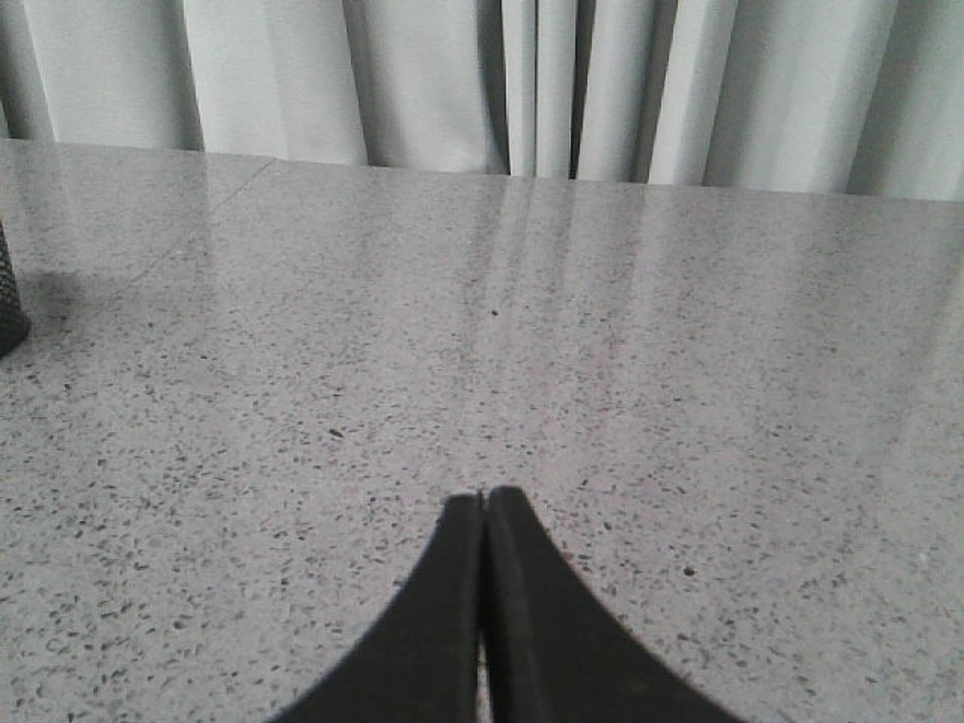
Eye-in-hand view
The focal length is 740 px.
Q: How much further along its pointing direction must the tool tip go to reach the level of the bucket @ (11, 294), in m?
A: 0.196 m
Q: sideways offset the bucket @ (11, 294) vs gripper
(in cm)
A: left 19.3 cm
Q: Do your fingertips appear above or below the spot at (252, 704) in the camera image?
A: above
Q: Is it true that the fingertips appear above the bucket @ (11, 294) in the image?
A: no
